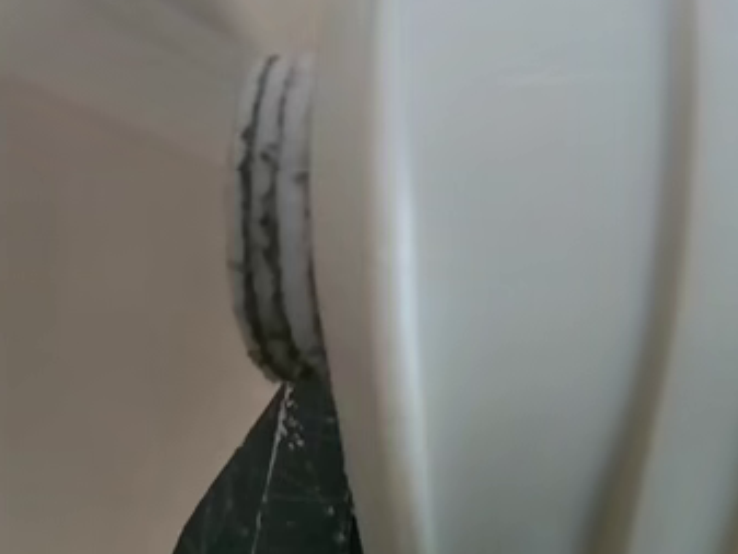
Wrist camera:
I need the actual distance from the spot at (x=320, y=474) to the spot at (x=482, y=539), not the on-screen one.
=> roughly 0.017 m
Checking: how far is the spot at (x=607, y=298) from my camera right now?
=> roughly 0.054 m
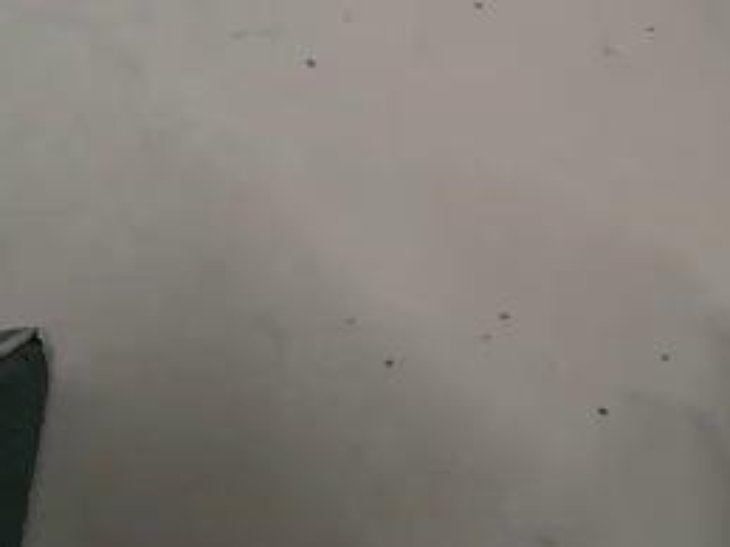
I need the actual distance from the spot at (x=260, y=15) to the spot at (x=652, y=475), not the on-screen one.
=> roughly 0.072 m
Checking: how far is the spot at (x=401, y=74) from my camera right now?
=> roughly 0.134 m
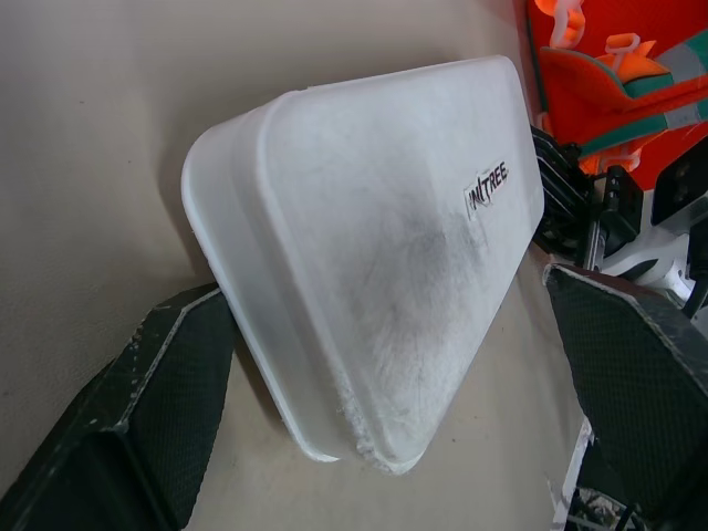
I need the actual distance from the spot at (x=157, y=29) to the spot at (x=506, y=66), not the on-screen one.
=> roughly 0.146 m
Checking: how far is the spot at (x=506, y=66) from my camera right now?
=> roughly 0.186 m
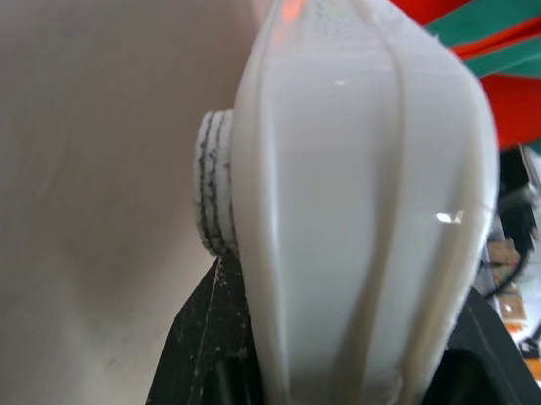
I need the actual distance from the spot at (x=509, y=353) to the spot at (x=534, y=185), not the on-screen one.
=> roughly 0.241 m
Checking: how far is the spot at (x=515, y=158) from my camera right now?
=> roughly 0.260 m
